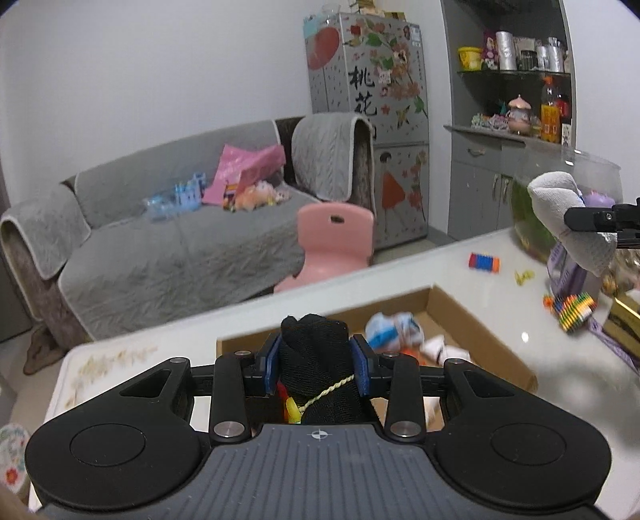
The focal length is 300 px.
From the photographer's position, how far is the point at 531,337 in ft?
1.19

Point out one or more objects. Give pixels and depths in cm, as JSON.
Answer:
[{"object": "cardboard box", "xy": [479, 332], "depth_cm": 33.9}, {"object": "black sock roll", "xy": [313, 348], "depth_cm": 12.8}]

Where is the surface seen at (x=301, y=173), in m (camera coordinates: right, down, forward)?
(-0.091, -0.477, 1.407)

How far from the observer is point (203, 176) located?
138.0 centimetres

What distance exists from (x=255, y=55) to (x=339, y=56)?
0.56m

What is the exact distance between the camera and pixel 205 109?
4.554 ft

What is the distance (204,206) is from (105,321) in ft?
2.23

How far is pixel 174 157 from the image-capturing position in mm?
1334

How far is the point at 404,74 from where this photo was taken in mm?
1229

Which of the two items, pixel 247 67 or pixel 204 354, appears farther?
pixel 247 67

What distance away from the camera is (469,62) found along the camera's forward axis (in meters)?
1.03

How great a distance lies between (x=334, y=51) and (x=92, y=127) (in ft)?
4.42

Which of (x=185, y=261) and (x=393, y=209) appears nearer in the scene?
(x=185, y=261)

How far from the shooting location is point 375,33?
3.536 feet

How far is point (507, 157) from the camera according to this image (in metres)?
1.02

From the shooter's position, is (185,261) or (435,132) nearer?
(185,261)

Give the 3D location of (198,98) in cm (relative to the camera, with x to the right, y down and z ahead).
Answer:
(-66.5, -95.0, 134.3)

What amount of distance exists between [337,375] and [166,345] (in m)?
0.41
